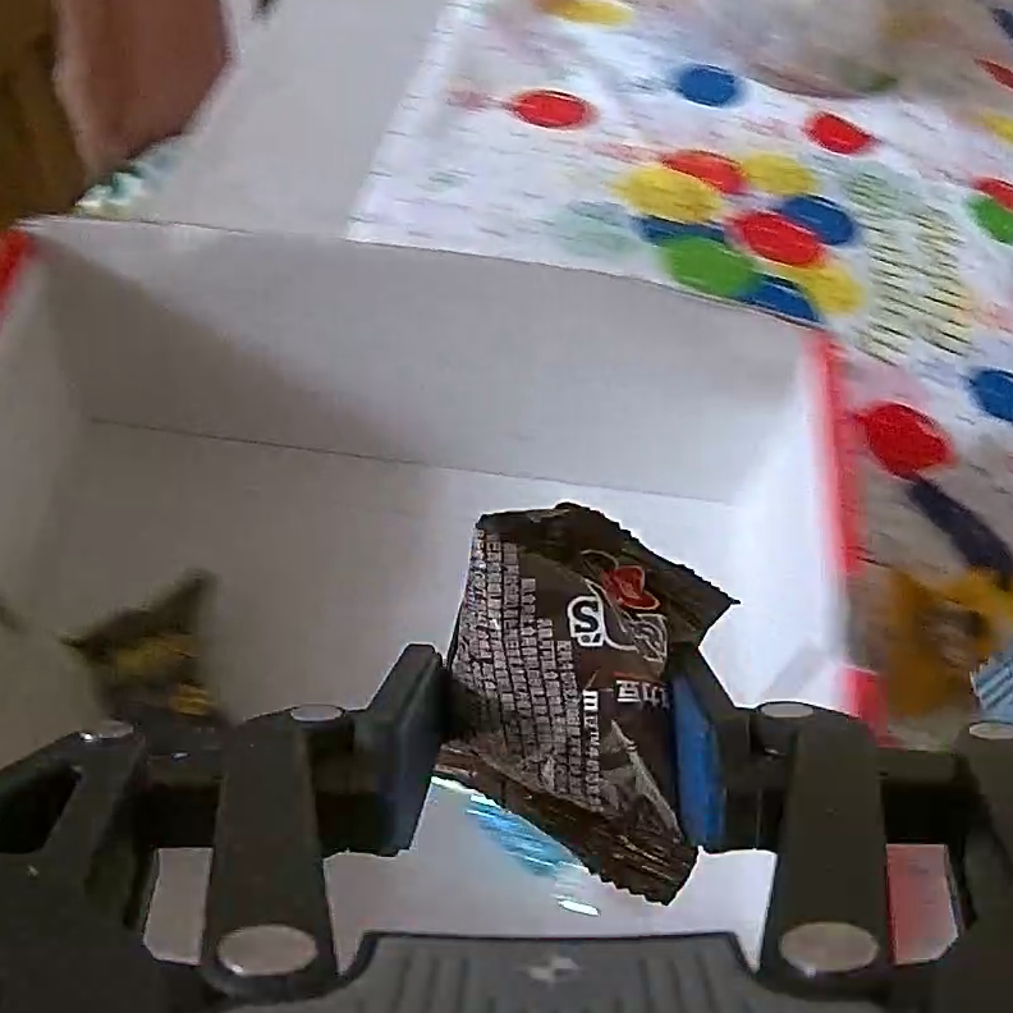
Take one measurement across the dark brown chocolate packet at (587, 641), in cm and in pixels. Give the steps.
Real span ≈ 4.8 cm
Edge pixels: (559, 840), (606, 518)
Span in the image = √((606 − 559)² + (840 − 518)²) = 325 px
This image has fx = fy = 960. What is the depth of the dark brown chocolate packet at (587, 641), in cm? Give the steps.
Depth = focal length × real span / span in the image = 960 × 4.8 / 325 = 14.2 cm
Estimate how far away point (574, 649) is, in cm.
13.0
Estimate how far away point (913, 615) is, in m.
0.329
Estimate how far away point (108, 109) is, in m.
0.664
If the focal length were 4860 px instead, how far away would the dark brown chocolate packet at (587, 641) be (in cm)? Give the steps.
Depth = focal length × real span / span in the image = 4860 × 4.8 / 325 = 71.8 cm
